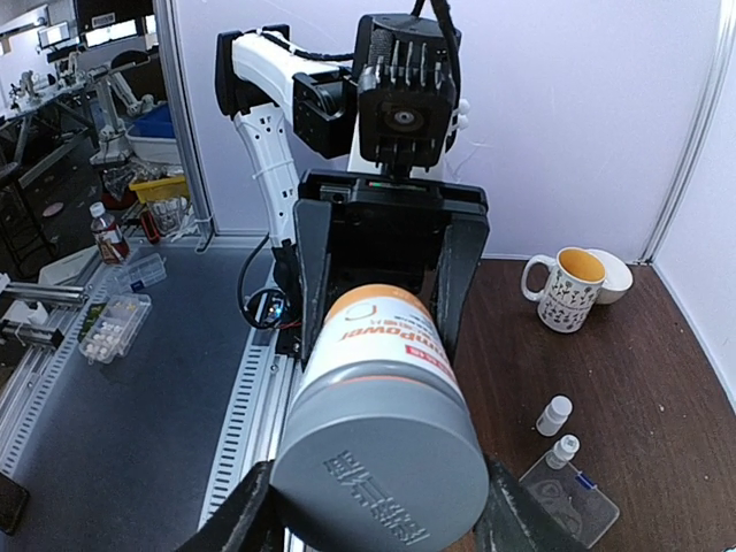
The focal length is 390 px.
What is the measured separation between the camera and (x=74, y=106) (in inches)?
118.82

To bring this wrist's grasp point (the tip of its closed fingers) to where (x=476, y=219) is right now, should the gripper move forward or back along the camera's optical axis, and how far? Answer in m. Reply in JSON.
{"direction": "forward", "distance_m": 0.093}

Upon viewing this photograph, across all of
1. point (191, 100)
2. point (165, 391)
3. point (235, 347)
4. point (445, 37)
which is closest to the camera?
point (445, 37)

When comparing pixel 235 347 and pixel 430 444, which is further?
pixel 235 347

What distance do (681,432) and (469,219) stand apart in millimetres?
568

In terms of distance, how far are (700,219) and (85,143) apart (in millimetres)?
5086

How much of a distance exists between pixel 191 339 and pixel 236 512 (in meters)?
0.583

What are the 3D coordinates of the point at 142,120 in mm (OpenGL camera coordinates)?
(-579, 382, -807)

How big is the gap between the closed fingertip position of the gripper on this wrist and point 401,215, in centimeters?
12.9

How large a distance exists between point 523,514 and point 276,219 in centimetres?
48.7

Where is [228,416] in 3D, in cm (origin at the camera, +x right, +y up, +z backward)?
(-19.6, -19.4, -47.9)

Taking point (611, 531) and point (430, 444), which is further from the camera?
point (611, 531)

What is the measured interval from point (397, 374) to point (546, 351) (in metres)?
0.560

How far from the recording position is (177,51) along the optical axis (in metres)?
0.541

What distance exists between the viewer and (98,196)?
8.609 feet

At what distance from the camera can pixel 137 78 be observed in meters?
1.004

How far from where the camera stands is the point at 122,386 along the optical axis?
0.497 m

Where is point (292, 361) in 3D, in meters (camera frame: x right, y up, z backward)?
(-0.119, -0.130, -0.555)

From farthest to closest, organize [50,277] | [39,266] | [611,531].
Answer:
[39,266]
[50,277]
[611,531]

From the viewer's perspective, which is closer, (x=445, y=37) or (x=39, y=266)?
(x=445, y=37)

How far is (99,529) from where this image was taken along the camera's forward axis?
331 millimetres

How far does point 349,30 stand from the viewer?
21.26 inches

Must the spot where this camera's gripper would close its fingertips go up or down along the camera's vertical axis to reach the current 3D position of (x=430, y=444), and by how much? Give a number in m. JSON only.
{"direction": "up", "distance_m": 0.019}

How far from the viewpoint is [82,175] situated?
2965mm

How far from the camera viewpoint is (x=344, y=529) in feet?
0.256

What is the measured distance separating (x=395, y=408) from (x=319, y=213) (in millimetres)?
122

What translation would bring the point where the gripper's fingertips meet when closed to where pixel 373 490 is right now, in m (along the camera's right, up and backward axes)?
(-0.002, 0.007, 0.016)
